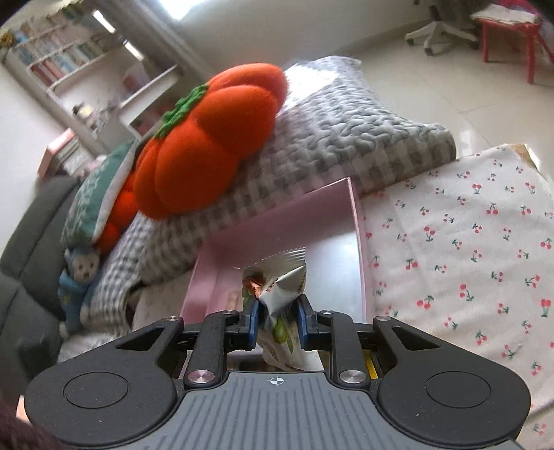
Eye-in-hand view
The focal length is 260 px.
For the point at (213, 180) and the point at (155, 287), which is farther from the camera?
the point at (155, 287)
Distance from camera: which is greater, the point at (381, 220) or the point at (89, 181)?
the point at (89, 181)
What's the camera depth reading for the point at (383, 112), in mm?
323 mm
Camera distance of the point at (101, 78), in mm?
1346 mm
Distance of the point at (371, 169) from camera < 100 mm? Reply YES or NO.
NO
